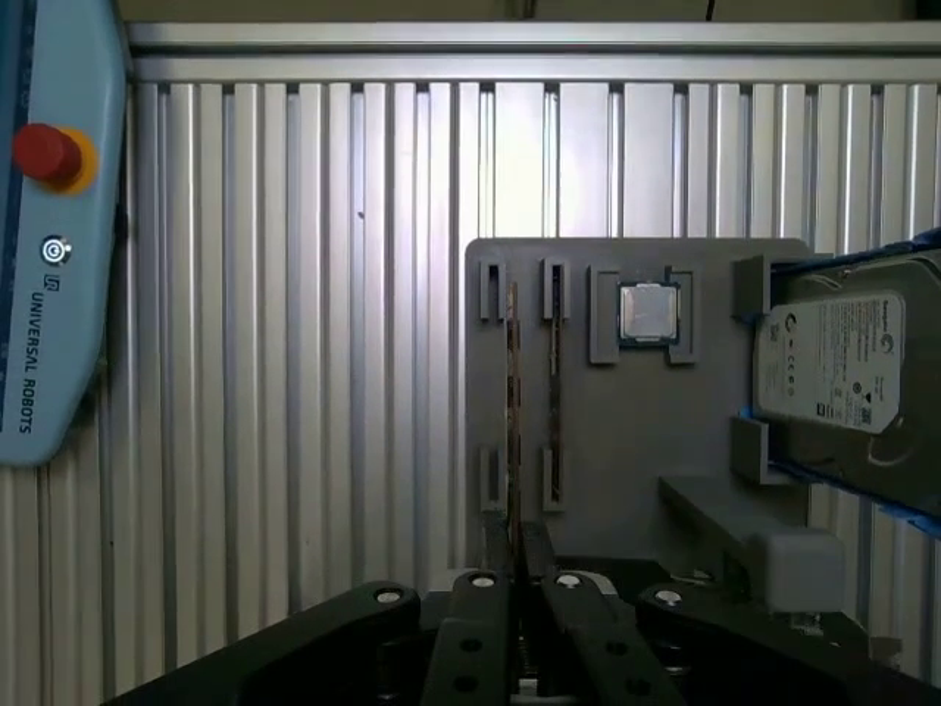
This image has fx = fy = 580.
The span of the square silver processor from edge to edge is 3.4 cm.
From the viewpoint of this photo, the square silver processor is 33.4 cm away.
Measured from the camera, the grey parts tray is 34.8 cm away.
